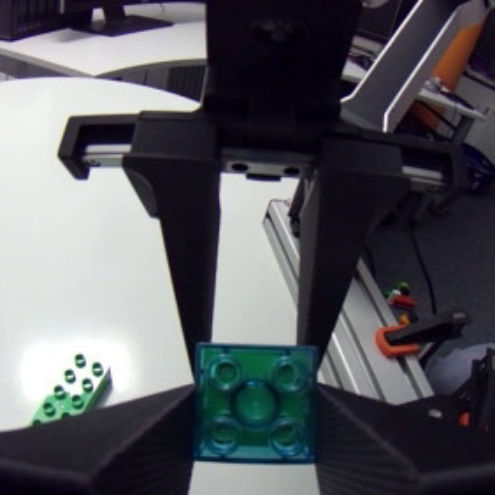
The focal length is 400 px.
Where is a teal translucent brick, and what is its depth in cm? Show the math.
Location: (257, 380)
Edge pixels: (254, 460), (256, 346)
Span in pixels = sqrt((256 - 254)^2 + (460 - 346)^2) = 114 px
Real span ≈ 3.0 cm
Depth = focal length * real span / span in pixels = 400 * 3.0 / 114 = 10.5 cm
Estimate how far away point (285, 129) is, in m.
0.130
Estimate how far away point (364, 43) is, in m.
1.727
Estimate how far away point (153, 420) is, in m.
0.069
